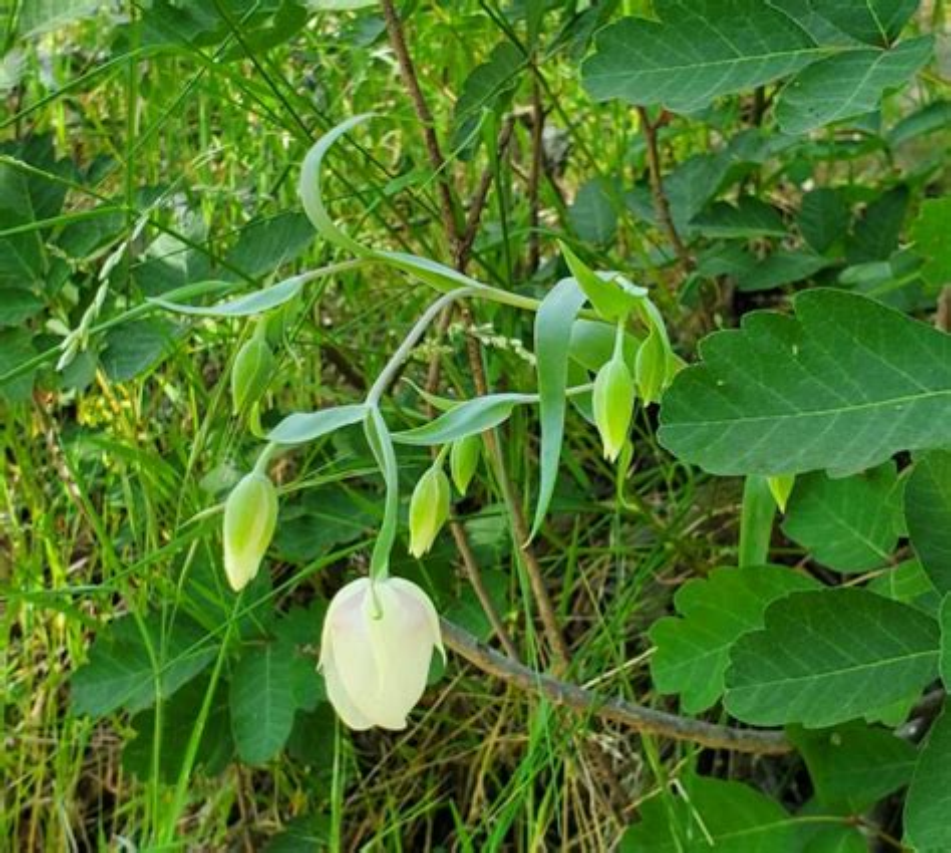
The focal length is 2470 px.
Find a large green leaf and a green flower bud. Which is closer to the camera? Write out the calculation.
Large green leaf: pixel (829, 659), depth ~ 51.2 cm
Green flower bud: pixel (247, 526), depth ~ 43.9 cm
Comparison: 43.9 < 51.2
Answer: green flower bud
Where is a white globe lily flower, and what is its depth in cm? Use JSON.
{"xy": [378, 651], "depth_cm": 41.9}
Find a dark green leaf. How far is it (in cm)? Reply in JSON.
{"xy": [552, 382], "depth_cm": 42.5}
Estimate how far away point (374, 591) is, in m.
0.421
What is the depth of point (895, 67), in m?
0.492
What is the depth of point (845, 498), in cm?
58.9
